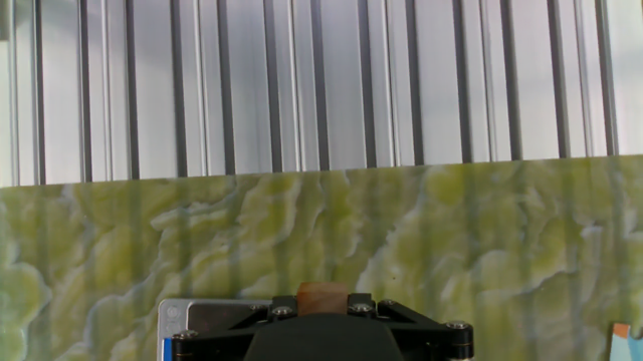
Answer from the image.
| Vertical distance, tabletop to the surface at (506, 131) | 0 mm |
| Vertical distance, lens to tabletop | 374 mm |
